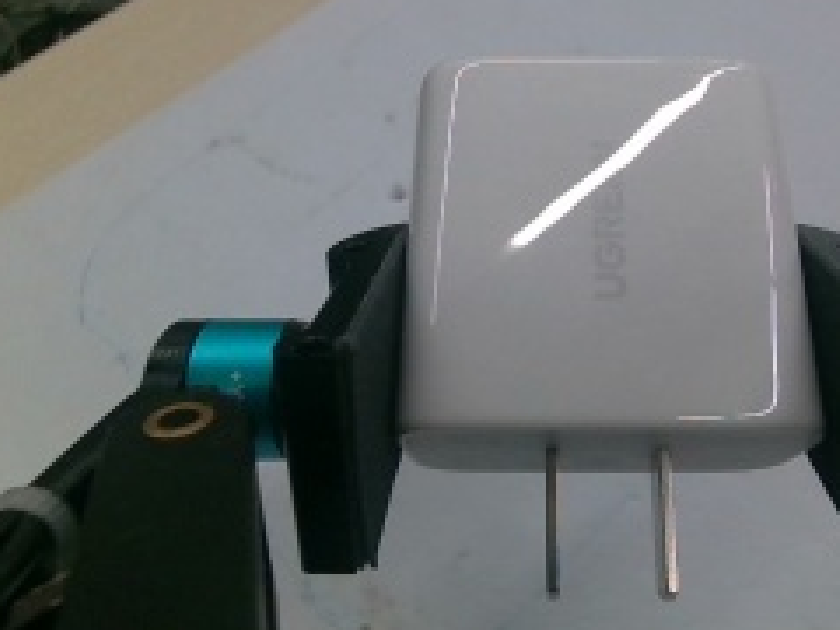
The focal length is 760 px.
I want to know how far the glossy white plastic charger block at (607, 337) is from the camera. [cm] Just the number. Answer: 9.1
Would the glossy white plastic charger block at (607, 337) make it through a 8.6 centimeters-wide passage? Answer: Yes.
